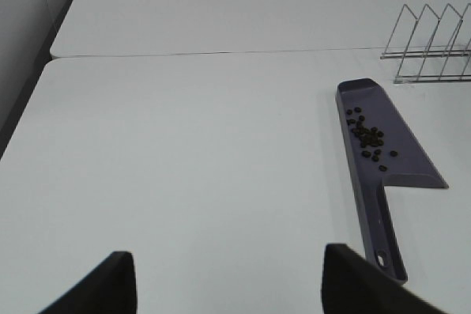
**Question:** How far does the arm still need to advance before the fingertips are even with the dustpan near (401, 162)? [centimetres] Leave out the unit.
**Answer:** 33.8

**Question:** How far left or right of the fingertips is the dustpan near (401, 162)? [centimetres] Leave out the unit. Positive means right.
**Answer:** +21.6

